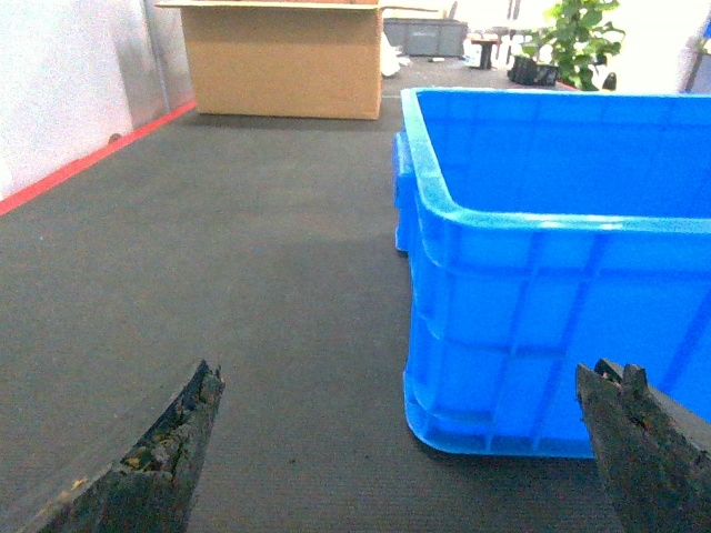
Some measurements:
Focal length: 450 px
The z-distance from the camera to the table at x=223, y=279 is 18 in.
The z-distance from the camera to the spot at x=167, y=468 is 3 in.
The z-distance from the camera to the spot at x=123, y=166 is 31 in.
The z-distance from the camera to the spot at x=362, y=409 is 13 in.
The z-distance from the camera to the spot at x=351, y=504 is 10 in.
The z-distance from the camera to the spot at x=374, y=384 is 13 in.
